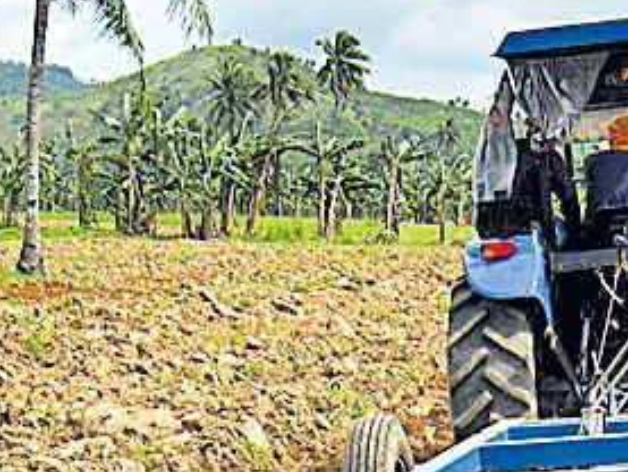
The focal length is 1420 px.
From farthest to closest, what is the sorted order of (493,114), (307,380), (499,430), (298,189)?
(298,189)
(307,380)
(493,114)
(499,430)

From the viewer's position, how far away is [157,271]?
1965 centimetres

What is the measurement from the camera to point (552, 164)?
7.15 metres

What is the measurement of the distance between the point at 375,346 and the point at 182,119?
104ft

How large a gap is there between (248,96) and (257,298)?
46.4 meters

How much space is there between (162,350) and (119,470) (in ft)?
11.5

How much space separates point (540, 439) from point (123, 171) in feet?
121

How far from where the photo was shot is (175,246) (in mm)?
28363

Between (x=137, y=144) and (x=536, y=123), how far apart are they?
35.0 m

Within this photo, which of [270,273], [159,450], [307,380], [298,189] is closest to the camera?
[159,450]

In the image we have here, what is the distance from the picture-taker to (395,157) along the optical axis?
49989 millimetres

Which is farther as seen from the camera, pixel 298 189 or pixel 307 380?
pixel 298 189

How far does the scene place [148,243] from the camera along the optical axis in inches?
1180

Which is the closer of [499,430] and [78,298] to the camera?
[499,430]

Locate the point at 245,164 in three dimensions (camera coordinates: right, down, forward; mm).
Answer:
(-2179, -2275, 45689)

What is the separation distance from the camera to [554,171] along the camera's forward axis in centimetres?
716

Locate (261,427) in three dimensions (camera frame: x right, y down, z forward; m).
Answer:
(-0.34, 1.25, 9.21)

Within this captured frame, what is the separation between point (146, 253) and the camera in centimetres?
2433

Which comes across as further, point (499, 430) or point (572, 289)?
point (572, 289)

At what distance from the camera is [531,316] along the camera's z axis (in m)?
6.65

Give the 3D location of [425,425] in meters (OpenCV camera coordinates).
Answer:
(0.75, 1.28, 9.64)

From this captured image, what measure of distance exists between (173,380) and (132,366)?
530 millimetres

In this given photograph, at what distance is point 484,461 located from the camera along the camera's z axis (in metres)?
5.45
